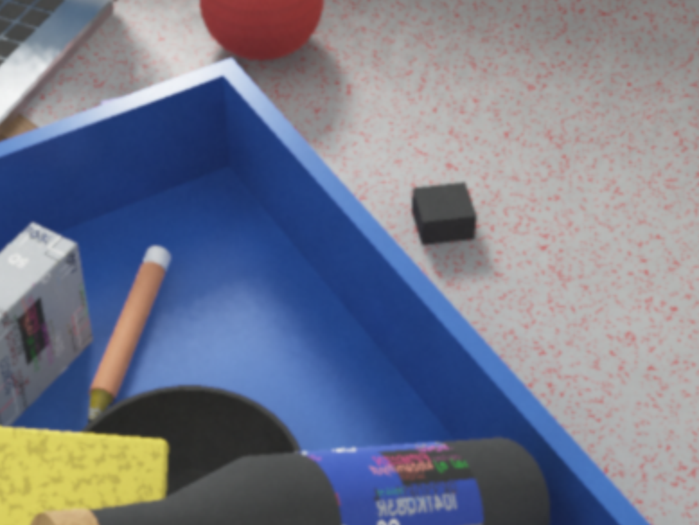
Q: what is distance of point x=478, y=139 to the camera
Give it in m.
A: It's about 0.926 m away.
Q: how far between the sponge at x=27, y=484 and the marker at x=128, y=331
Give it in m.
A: It comes to 0.171 m.
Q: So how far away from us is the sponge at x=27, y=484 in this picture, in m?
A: About 0.627 m.
